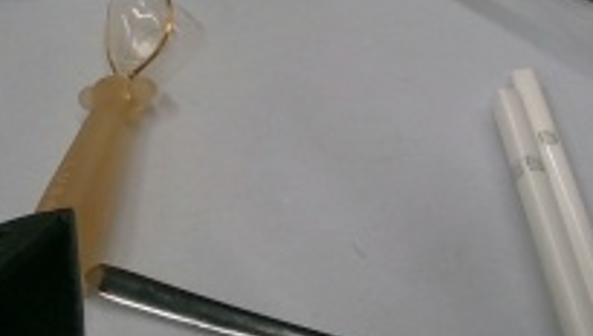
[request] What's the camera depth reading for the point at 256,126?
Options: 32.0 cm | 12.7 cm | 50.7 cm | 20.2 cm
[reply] 20.2 cm
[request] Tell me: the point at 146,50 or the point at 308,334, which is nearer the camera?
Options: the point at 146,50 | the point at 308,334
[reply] the point at 308,334
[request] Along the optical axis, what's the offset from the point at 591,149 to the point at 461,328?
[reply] -2.9 cm
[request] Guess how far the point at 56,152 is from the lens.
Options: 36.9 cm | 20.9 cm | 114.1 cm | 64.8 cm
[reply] 20.9 cm
